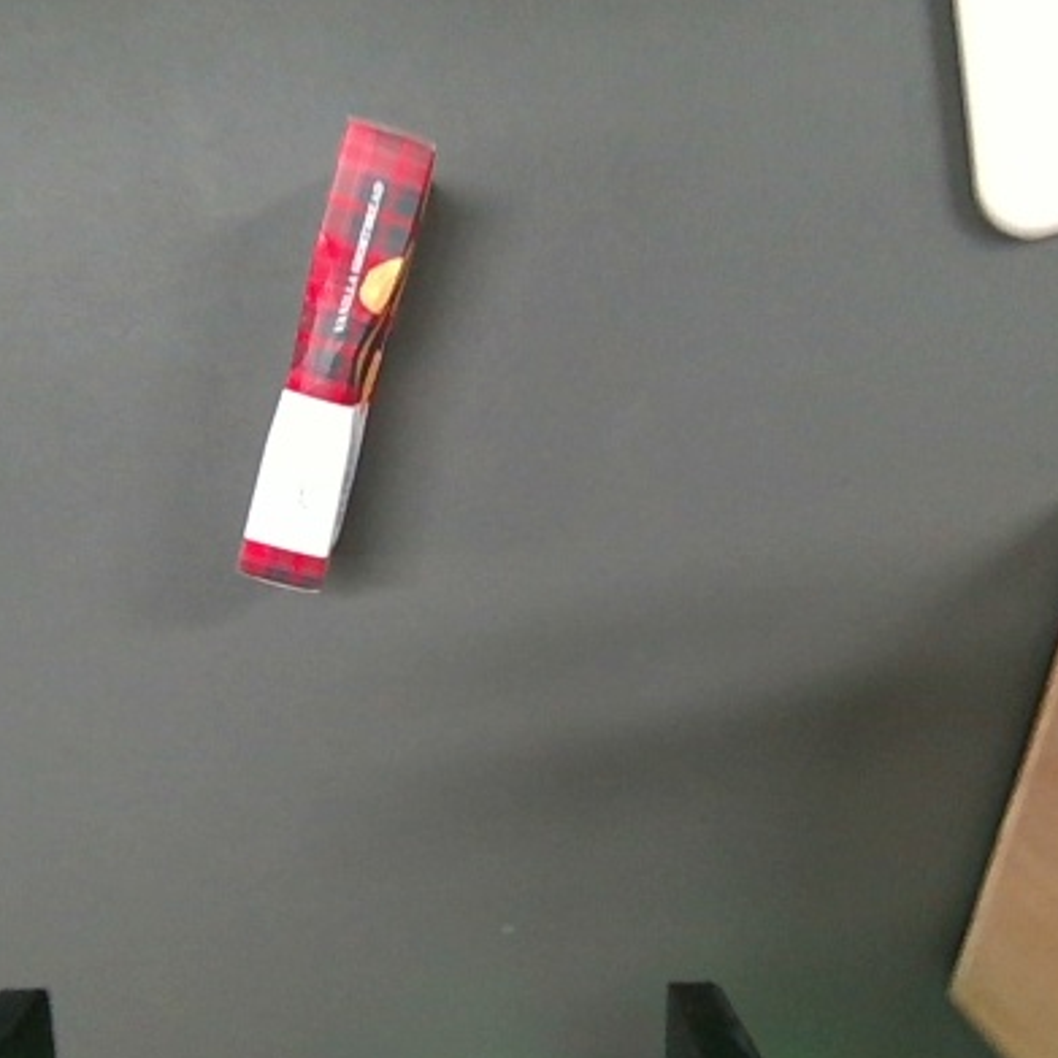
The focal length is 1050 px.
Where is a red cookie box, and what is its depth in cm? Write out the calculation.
Pixel: (336, 353)
Edge pixels: (281, 584), (394, 130)
Apparent size = sqrt((394 - 281)^2 + (584 - 130)^2) = 468 px
True size: about 20.9 cm
Depth = focal length * true size / apparent size = 1050 * 20.9 / 468 = 46.9 cm
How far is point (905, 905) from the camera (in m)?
0.669
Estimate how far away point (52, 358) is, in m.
0.567
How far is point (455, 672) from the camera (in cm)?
62.0
